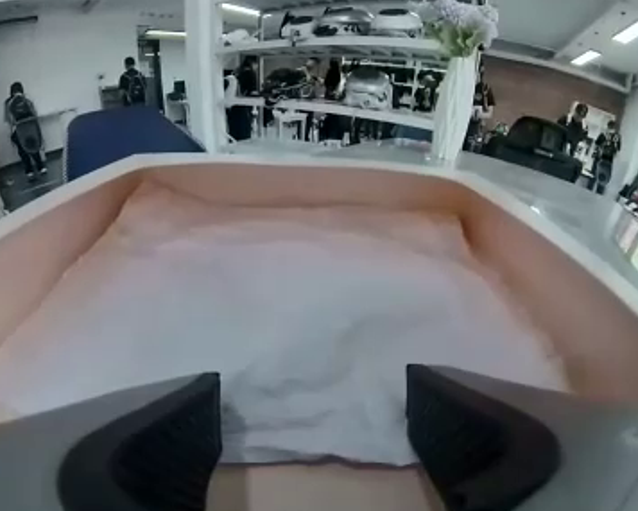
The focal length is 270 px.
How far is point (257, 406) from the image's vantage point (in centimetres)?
9.1

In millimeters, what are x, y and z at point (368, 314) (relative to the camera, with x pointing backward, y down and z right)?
(-126, 28, 23)

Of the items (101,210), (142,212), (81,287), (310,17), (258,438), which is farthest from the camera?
(310,17)

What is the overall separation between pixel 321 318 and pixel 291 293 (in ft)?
0.073

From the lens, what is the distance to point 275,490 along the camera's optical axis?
0.227 ft

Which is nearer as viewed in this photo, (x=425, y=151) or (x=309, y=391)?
(x=309, y=391)

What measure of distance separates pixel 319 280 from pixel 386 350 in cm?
5.1

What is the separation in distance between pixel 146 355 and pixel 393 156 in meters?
0.492

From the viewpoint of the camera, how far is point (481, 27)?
0.342m

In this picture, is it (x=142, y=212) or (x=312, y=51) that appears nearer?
(x=142, y=212)

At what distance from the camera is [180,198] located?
0.645 feet

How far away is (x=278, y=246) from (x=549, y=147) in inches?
56.84

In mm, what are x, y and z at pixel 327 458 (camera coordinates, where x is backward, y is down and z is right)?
(-78, 67, 3)

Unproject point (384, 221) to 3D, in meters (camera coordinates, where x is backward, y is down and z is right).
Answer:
(-0.180, -0.023, 0.044)

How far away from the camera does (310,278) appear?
14.5 cm

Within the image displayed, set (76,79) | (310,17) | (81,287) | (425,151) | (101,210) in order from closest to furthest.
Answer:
(81,287) < (101,210) < (425,151) < (310,17) < (76,79)

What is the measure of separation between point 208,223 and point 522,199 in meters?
0.421

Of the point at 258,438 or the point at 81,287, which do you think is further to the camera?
the point at 81,287

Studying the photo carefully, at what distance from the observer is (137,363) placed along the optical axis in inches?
3.84

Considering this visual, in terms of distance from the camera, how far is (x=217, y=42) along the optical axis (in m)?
1.693

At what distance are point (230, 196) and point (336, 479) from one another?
0.600ft

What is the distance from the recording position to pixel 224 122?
2116 mm

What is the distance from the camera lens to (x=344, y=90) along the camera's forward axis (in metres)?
1.535
